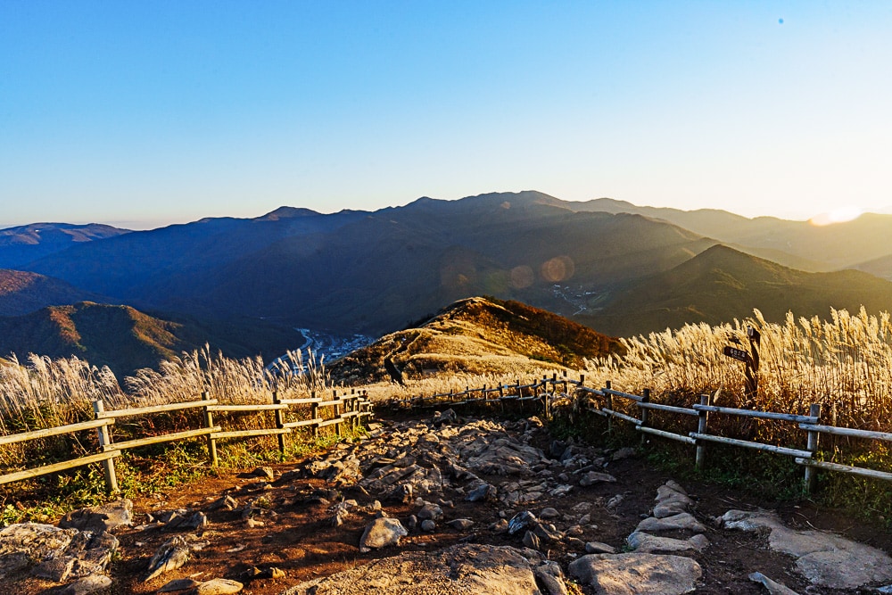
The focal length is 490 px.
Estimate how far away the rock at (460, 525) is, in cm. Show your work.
Edges: (446, 524), (474, 524)
True size ~ 29.6 cm
Apparent size = 474 - 446 = 28 px
Depth = focal length * true size / apparent size = 490 * 29.6 / 28 = 518.0 cm
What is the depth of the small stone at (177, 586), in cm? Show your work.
Edges: (156, 591), (197, 584)
True size ~ 32.4 cm
Apparent size = sqrt((197 - 156)**2 + (591 - 584)**2) = 42 px
Depth = focal length * true size / apparent size = 490 * 32.4 / 42 = 378.0 cm
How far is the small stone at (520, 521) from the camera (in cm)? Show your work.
Edges: (507, 532), (536, 516)
True size ~ 33.1 cm
Apparent size = sqrt((536 - 507)**2 + (532 - 516)**2) = 33 px
Depth = focal length * true size / apparent size = 490 * 33.1 / 33 = 491.5 cm
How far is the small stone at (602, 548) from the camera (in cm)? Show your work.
Edges: (584, 548), (615, 548)
True size ~ 28.9 cm
Apparent size = 615 - 584 = 31 px
Depth = focal length * true size / apparent size = 490 * 28.9 / 31 = 456.8 cm
